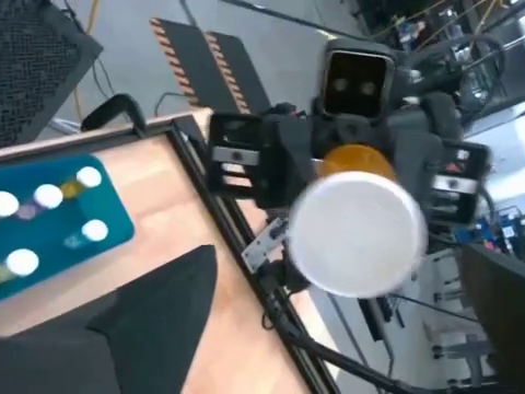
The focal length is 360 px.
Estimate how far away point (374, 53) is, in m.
0.23
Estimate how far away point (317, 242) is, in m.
0.12
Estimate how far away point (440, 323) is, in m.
4.14
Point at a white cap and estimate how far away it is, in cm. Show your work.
Pixel: (358, 234)
Endpoints: (356, 172), (356, 298)
Apparent span = 298 − 172 = 126 px
Physical span ≈ 4.3 cm
Distance = focal length × physical span ÷ apparent span = 360 × 4.3 ÷ 126 = 12.3 cm
